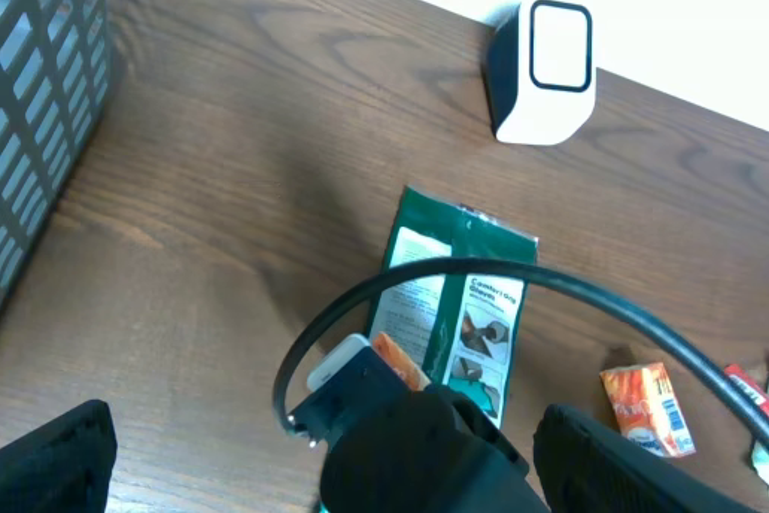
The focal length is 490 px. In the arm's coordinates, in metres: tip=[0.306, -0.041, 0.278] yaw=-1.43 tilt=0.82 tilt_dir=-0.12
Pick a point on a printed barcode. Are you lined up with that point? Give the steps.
Printed barcode: pixel (671, 407)
Where the gripper would land, going straight down: (215, 423)
Error right in the picture ≈ 0.369 m
Error up in the picture ≈ 0.013 m
Picture right, in the arm's axes = (cos(yaw), sin(yaw)) = (cos(-1.43), sin(-1.43)) = (0.140, -0.990)
Picture up, in the arm's axes = (-sin(yaw), cos(yaw)) = (0.990, 0.140)
Move = error right * picture right + error up * picture up = 0.369 * (0.140, -0.990) + 0.013 * (0.990, 0.140) = (0.065, -0.363) m
New position = tip + move = (0.306, -0.041) + (0.065, -0.363) = (0.371, -0.404) m
Distance to move = sqrt(0.065^2 + (-0.363)^2) = 0.369 m
Lined up (within 0.02 m)? 0.369 >= 0.02, so no
